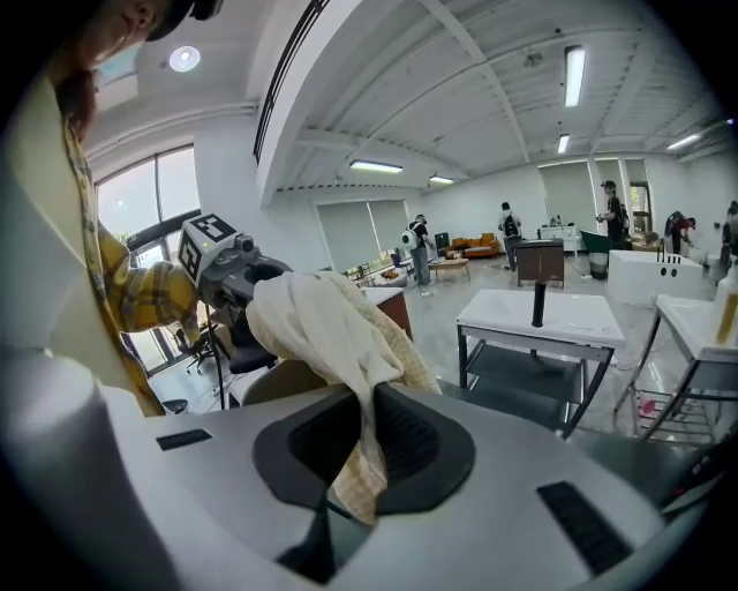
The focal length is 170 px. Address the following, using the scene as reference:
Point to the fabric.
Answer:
(346, 348)

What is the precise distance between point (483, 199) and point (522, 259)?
324.7 cm

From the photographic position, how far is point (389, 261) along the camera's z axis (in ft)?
17.318

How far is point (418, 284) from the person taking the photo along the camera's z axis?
13.529 feet

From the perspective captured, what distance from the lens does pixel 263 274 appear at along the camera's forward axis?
0.247 meters

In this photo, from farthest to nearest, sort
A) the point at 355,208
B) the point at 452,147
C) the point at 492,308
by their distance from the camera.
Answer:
the point at 355,208 → the point at 452,147 → the point at 492,308

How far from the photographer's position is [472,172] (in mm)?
4111

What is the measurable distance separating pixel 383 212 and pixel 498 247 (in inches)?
146.05

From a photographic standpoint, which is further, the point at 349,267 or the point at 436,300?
the point at 349,267

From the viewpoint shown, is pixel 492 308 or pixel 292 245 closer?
pixel 492 308

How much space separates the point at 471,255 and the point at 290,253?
202.89 inches

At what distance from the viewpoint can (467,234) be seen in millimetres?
5136

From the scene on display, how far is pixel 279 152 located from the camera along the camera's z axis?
5.272 feet

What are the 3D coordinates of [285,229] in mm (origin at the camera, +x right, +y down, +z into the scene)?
(-1804, -1442, 3354)

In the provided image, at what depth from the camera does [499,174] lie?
3.646m

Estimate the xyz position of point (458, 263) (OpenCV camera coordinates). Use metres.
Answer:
(1.804, -0.683, 3.328)

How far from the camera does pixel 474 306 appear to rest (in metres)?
0.824

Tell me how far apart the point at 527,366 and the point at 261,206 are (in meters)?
4.306
